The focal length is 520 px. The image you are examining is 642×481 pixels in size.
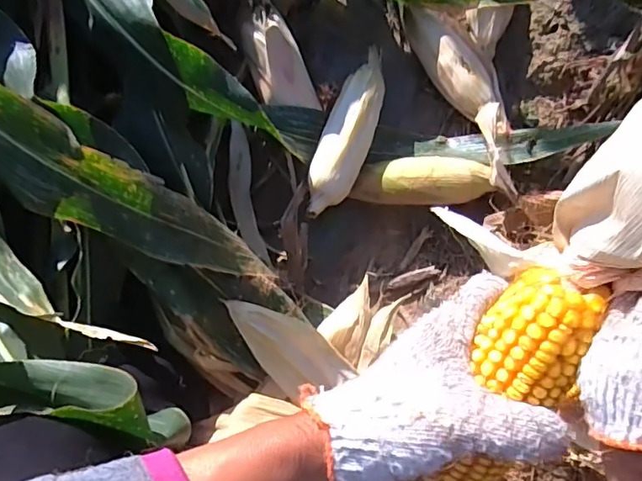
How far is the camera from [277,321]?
0.60m

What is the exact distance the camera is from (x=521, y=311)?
248 millimetres

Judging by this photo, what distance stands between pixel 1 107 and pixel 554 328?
1.624 feet

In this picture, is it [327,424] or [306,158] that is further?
[306,158]

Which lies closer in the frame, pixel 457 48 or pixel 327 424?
pixel 327 424

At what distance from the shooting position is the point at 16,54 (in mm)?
519

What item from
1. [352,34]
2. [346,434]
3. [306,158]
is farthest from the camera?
[352,34]

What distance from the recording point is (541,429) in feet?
0.76

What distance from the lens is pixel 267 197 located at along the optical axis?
77.5 centimetres

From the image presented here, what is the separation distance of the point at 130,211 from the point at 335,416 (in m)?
0.36

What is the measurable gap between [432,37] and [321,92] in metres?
0.18

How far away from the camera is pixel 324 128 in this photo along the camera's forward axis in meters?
0.73

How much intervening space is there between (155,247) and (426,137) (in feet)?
1.43

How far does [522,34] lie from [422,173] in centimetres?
30.6

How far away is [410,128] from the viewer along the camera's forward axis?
79.3cm

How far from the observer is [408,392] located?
24.7cm

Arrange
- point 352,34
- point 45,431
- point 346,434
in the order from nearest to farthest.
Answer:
point 346,434
point 45,431
point 352,34

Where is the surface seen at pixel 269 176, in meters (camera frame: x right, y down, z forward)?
(-0.076, -0.096, 0.782)

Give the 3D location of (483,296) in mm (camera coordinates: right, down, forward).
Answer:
(87, 30, 277)

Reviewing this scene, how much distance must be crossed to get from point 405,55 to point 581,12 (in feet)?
0.92

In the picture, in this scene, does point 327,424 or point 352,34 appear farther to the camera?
point 352,34

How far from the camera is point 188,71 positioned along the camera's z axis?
596mm

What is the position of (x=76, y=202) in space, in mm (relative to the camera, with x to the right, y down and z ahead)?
(-238, -37, 520)
